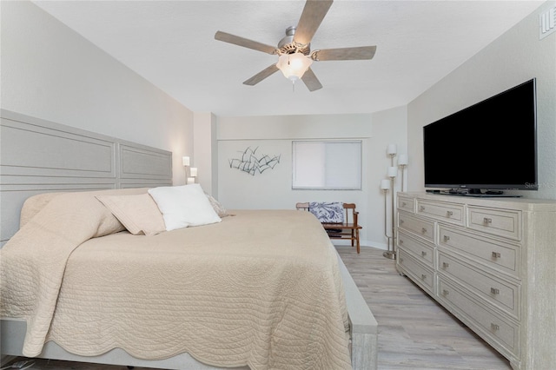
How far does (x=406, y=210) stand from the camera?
97.6 inches

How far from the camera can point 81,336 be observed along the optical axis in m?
1.05

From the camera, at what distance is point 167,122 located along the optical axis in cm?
304

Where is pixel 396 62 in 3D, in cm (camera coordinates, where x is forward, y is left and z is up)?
(232, -124, 128)

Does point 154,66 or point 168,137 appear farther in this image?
point 168,137

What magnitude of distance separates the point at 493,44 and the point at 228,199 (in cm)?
393

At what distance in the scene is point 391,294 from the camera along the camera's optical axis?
2.12 metres

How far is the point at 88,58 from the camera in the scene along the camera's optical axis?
6.23ft

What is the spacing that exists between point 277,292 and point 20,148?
1.80m

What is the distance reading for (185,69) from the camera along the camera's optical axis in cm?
242

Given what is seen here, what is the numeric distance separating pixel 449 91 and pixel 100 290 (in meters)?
3.51

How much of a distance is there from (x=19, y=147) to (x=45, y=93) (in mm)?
470

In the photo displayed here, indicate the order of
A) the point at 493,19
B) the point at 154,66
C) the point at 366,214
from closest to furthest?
the point at 493,19 < the point at 154,66 < the point at 366,214

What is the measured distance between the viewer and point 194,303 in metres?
1.00

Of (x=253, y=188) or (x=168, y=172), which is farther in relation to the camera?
(x=253, y=188)

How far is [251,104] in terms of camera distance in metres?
3.55

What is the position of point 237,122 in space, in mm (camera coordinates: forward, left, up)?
(4094, 747, 1149)

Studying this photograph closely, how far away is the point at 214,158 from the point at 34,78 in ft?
8.39

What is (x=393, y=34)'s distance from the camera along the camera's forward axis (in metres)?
1.87

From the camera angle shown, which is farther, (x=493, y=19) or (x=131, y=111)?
(x=131, y=111)

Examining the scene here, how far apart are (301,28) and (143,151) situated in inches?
82.0

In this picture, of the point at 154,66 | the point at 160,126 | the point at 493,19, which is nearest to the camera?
the point at 493,19

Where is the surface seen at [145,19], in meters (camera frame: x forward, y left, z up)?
(1.68, 1.01, 1.26)
